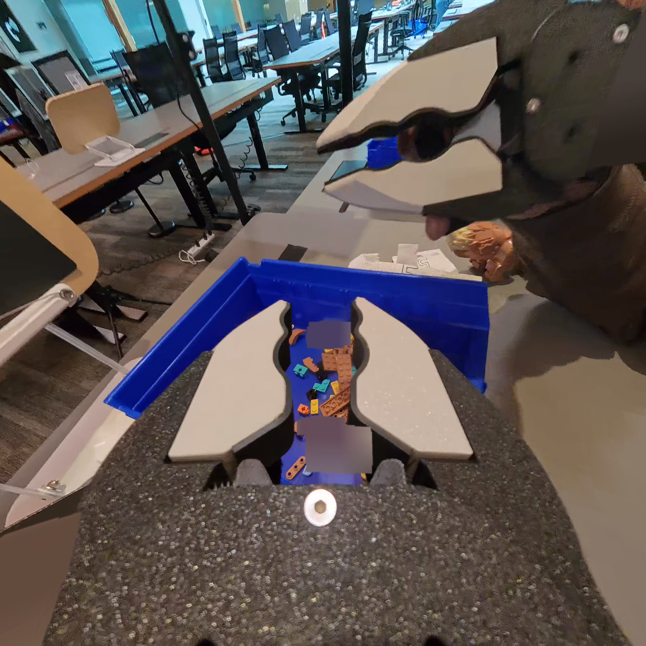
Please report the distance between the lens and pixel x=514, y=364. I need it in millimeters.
345 mm.
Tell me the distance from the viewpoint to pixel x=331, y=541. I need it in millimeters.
45 mm.
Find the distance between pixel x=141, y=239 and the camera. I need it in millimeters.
2414 mm.
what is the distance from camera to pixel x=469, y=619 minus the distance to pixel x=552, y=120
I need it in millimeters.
-91 mm.
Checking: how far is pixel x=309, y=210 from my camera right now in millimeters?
820 mm.
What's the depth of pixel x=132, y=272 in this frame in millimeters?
2103 mm.
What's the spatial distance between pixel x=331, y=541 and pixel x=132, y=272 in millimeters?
2569 mm.
